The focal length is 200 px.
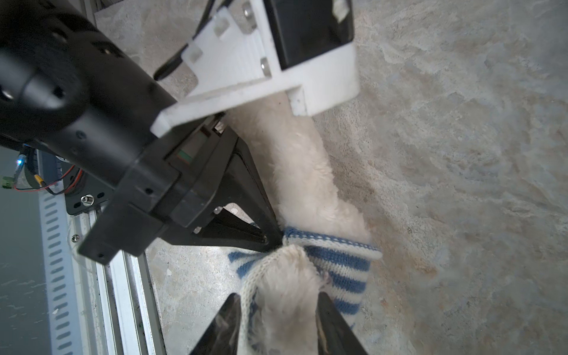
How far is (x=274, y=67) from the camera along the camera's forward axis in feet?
0.255

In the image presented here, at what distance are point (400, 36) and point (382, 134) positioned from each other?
14.7 cm

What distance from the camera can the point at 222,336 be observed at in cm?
6.8

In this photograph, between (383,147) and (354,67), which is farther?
(383,147)

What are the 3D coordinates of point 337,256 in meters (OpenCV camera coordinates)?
(0.040, 0.039, 0.126)

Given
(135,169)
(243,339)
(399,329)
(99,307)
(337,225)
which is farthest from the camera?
(99,307)

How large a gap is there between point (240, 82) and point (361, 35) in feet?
1.015

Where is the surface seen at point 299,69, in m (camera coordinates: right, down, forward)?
(0.010, -0.044, 0.078)

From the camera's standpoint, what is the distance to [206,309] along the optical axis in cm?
24.5

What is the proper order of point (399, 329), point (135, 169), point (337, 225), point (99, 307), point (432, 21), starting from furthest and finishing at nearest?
point (432, 21) > point (99, 307) > point (399, 329) > point (337, 225) > point (135, 169)

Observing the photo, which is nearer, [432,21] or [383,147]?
[383,147]

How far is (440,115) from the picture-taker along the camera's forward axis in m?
0.261

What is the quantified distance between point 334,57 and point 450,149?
26.6 centimetres

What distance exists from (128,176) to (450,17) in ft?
1.436

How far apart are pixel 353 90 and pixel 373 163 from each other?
0.653ft

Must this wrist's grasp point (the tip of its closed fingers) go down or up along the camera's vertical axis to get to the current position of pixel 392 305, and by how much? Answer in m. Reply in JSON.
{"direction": "down", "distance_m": 0.071}

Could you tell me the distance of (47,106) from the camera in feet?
0.250

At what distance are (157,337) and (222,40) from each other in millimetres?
304

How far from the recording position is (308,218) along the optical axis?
5.43 inches

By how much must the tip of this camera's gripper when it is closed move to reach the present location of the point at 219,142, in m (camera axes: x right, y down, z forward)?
(-0.027, -0.074, 0.010)

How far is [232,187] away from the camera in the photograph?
104mm

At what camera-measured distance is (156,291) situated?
25.6 cm

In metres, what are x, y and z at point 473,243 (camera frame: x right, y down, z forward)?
(0.230, 0.056, 0.229)

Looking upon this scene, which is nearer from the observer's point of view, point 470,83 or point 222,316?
point 222,316

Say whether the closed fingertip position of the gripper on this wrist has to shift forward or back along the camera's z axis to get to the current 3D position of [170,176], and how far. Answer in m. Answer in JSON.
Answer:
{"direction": "back", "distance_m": 0.025}

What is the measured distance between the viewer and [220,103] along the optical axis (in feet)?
0.264

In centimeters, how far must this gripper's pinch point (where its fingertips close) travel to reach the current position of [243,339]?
2.1
